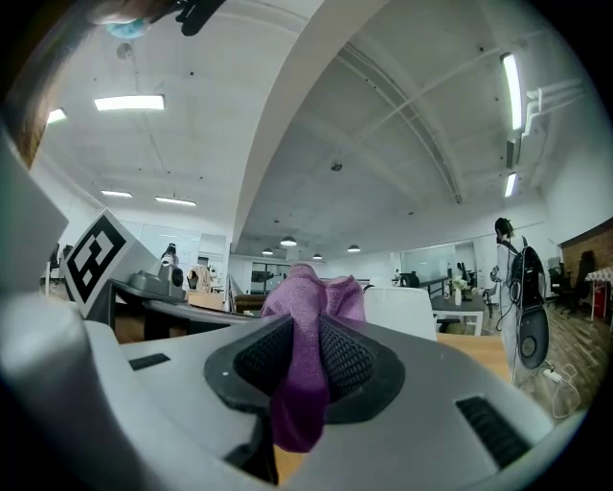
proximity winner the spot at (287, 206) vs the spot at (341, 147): the spot at (341, 147)
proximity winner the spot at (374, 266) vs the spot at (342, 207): the spot at (342, 207)
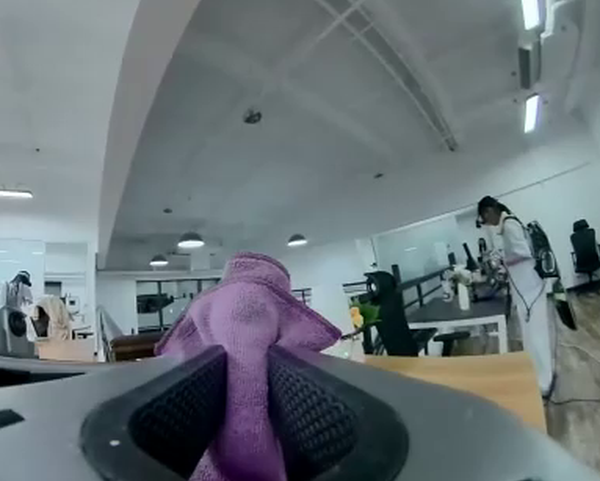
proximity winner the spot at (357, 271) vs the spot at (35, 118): the spot at (35, 118)
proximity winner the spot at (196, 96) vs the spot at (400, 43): the spot at (400, 43)
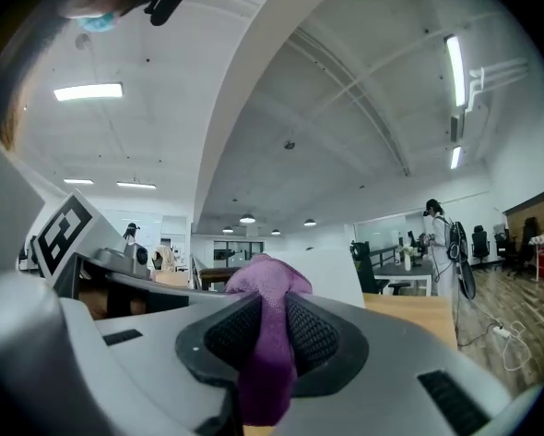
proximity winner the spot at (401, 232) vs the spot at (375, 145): the spot at (375, 145)
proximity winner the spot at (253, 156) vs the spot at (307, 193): the spot at (253, 156)
